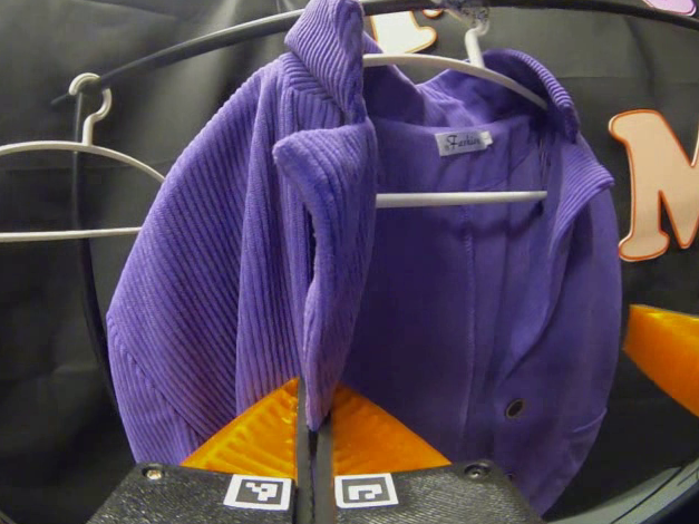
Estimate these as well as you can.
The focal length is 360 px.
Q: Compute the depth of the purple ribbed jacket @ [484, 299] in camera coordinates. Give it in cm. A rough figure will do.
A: 25cm
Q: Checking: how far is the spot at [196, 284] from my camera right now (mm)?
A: 139mm
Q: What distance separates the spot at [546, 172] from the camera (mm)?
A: 235mm
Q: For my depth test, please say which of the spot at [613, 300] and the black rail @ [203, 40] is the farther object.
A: the spot at [613, 300]
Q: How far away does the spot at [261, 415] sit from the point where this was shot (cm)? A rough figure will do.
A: 11cm
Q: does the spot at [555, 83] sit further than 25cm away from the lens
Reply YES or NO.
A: NO
